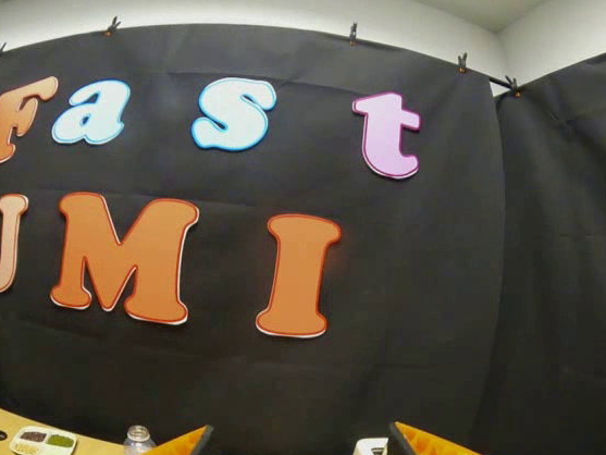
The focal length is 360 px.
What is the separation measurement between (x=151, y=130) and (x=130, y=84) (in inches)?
7.81

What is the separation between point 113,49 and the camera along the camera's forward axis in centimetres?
81.4

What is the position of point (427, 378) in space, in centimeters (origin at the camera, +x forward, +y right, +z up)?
(77.1, 31.8, -42.2)

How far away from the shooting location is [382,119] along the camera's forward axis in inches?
35.00

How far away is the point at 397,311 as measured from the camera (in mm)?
791

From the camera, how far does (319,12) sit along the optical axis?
130.0 centimetres

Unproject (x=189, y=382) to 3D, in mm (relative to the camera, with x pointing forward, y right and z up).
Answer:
(693, -260, -391)

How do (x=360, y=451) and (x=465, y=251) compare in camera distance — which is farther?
(x=465, y=251)

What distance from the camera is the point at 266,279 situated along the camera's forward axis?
0.760m

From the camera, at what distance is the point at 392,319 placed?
0.785 m

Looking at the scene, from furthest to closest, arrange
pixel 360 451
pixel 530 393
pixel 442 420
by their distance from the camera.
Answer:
pixel 442 420 > pixel 530 393 > pixel 360 451

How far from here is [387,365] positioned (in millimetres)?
763

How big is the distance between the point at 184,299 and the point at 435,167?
2.435 feet

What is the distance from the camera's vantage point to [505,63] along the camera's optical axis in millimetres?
1515

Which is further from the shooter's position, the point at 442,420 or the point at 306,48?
the point at 306,48

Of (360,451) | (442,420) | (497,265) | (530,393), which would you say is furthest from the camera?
(497,265)

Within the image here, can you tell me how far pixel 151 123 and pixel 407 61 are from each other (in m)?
0.787

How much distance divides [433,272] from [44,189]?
1.024 metres

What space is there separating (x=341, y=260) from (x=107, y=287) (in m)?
0.546

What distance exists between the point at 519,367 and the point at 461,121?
0.824 meters

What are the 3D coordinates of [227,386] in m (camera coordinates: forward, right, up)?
(0.702, -0.171, -0.403)

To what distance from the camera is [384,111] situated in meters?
0.896

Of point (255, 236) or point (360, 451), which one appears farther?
point (255, 236)
